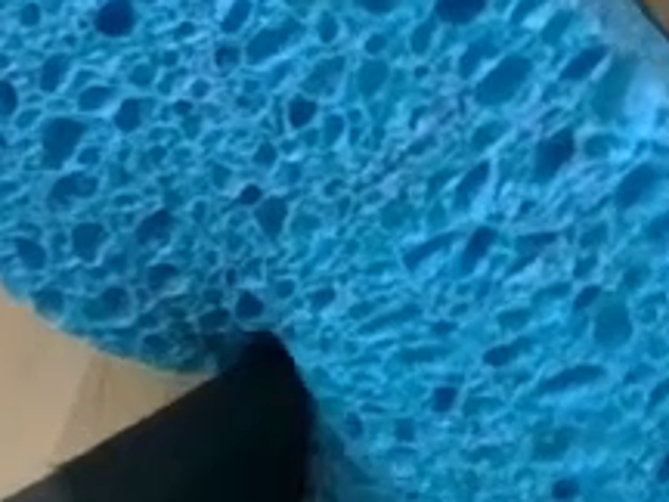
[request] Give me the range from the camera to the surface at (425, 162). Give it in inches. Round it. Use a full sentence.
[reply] The surface at (425, 162) lies at roughly 3in from the camera.
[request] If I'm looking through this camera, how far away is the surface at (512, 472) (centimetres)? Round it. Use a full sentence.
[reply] Seen from the camera, the surface at (512, 472) lies at a depth of 9cm.
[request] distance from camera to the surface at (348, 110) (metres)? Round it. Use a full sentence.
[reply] Relative to the camera, the surface at (348, 110) sits at a depth of 0.08m.
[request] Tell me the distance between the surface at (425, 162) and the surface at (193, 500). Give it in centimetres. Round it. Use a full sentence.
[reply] The distance separating the surface at (425, 162) and the surface at (193, 500) is roughly 3cm.
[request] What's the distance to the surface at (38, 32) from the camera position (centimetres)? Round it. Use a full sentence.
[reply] From where the picture was taken, the surface at (38, 32) is about 9cm away.
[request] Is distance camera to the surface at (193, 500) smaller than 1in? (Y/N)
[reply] N
